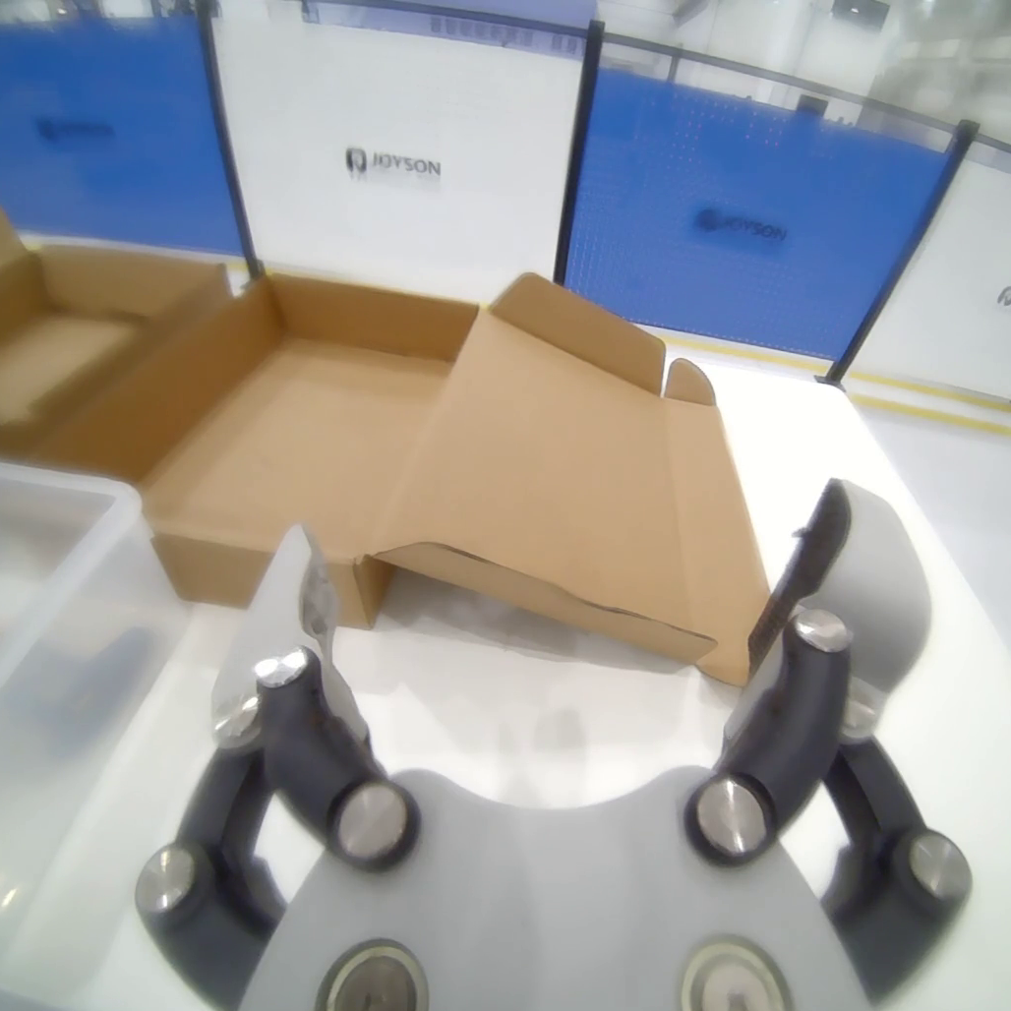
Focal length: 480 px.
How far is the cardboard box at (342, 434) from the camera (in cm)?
35.9
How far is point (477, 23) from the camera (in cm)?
164.5
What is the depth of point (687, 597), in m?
0.323
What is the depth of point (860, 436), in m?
0.528
